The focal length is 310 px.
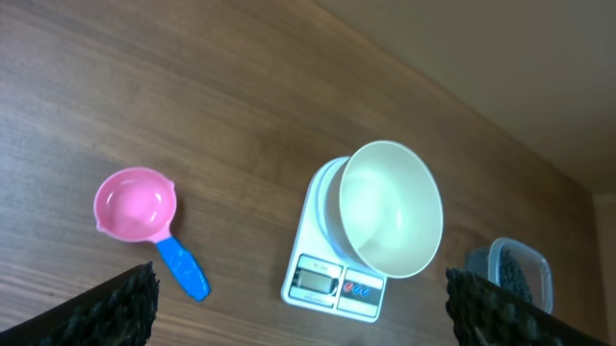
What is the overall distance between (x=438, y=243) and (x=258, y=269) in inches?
9.09

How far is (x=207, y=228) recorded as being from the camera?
372 mm

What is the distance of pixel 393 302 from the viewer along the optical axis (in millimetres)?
472

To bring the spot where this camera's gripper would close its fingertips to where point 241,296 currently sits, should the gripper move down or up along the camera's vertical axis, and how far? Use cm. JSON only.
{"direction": "down", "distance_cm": 11.3}

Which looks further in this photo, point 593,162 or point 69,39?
point 593,162

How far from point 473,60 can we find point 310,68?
306 millimetres

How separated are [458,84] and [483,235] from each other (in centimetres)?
30.6

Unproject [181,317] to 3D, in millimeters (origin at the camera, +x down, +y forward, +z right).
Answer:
(157, 338, -139)

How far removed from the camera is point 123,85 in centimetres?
36.4

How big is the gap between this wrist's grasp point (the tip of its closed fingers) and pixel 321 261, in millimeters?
322

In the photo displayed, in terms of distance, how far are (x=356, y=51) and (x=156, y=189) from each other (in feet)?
1.336

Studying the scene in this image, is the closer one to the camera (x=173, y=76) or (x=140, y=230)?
(x=140, y=230)

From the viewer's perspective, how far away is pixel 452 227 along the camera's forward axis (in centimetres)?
57.0

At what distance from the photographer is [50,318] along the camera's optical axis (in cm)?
6.1

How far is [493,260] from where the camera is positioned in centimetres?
49.8

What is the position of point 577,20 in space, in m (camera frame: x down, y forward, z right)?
(-0.225, 0.454, 0.394)

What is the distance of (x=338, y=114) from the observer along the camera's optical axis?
0.504 meters

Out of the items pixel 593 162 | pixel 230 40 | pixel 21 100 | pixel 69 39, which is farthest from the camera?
pixel 593 162

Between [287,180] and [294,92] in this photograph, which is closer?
[287,180]

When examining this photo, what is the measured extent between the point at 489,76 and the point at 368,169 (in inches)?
14.01

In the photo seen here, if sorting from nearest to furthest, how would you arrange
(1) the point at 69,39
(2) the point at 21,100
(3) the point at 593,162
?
(2) the point at 21,100 < (1) the point at 69,39 < (3) the point at 593,162

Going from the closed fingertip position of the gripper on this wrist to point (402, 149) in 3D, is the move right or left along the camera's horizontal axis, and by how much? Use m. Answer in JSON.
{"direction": "right", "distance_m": 0.123}

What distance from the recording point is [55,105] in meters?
0.328

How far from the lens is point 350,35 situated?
1.829 feet

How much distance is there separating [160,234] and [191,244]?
0.045m

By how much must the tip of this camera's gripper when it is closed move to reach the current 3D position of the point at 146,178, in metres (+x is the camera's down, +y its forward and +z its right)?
(-0.029, 0.228, -0.167)

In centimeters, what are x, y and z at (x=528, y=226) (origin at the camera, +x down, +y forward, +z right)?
(11.6, 68.6, 48.8)
